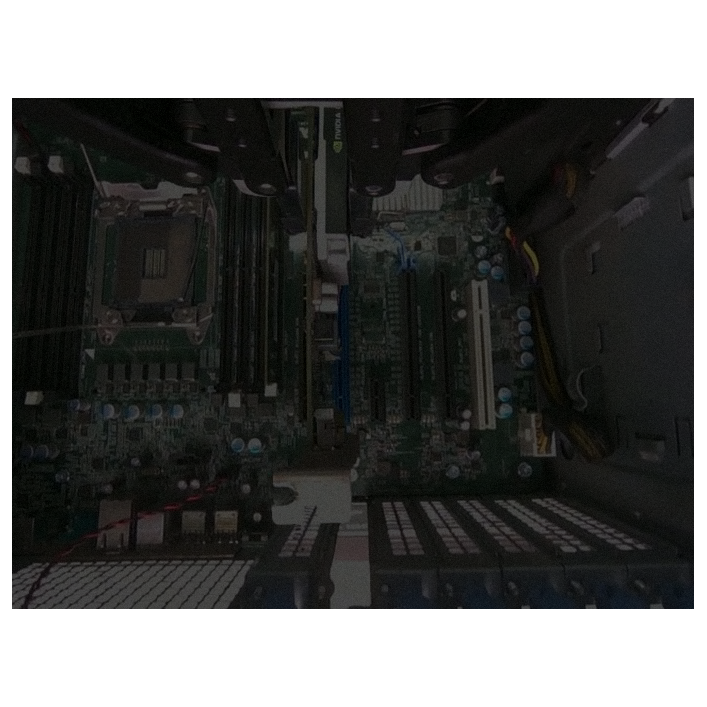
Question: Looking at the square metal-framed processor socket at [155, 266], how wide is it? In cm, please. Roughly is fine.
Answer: 8 cm

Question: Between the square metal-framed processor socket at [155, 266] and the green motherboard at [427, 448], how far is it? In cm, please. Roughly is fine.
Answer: 20 cm

